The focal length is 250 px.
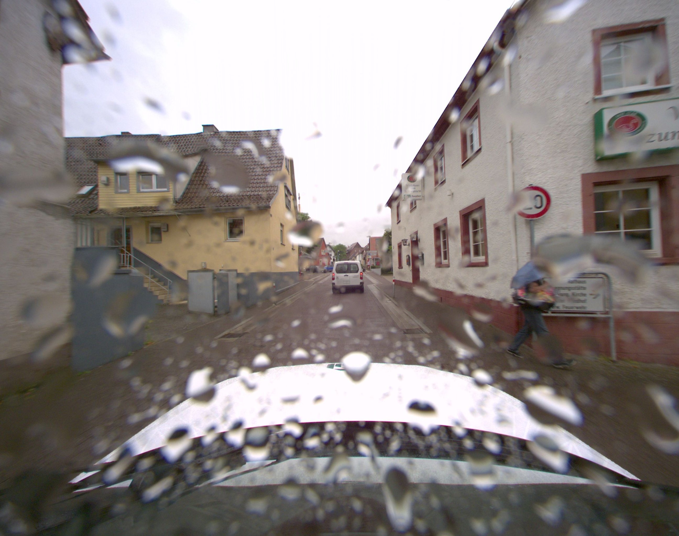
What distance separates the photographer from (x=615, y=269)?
435 centimetres

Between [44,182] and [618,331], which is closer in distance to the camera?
[44,182]

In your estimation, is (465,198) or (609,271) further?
(465,198)

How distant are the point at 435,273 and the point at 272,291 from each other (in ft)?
25.3

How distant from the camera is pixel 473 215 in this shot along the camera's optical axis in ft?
22.8

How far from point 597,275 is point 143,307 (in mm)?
8376

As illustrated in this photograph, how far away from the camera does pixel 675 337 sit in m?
4.17

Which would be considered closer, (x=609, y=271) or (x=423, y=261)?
(x=609, y=271)

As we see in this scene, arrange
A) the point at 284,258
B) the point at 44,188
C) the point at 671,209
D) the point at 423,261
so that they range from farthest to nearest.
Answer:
the point at 284,258 → the point at 423,261 → the point at 671,209 → the point at 44,188

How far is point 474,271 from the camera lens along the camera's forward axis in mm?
6549

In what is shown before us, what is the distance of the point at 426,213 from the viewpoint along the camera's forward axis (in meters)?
10.3

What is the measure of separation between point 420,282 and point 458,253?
13.9ft

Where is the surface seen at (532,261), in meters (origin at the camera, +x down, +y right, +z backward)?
(-0.07, 3.05, -4.10)

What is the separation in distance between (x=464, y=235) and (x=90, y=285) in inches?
320

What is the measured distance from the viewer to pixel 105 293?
426 cm

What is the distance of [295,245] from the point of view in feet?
65.4

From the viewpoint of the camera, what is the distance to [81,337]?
12.5 feet

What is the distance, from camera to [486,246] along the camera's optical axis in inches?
233

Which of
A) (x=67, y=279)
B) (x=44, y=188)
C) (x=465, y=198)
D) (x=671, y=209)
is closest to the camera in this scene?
(x=44, y=188)

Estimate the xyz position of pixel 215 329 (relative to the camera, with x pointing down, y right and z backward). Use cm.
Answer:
(162, -335, -659)

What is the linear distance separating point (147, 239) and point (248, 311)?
778cm

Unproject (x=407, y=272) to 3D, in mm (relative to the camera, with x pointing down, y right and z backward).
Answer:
(338, 3503, -14081)

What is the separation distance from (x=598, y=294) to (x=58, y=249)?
8394 millimetres
